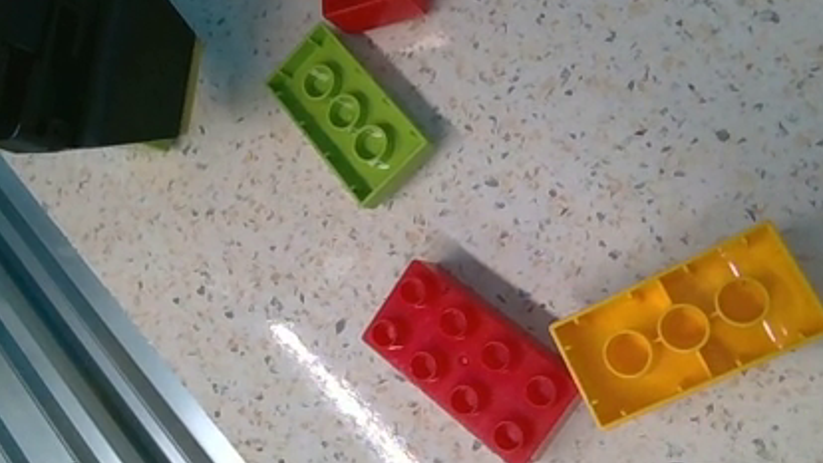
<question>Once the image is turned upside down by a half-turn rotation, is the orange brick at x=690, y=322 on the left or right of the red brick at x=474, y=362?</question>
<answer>left</answer>
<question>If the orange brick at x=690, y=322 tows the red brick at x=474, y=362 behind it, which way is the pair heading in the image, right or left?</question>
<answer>right</answer>
